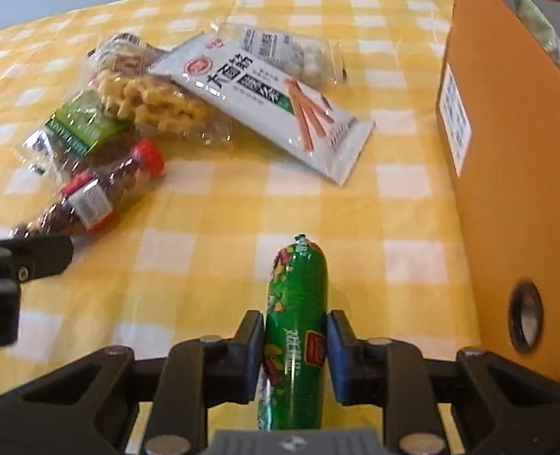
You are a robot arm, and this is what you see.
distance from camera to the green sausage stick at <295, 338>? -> 12.6 cm
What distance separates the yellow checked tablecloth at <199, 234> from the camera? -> 22.3 cm
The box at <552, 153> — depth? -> 12.0 cm
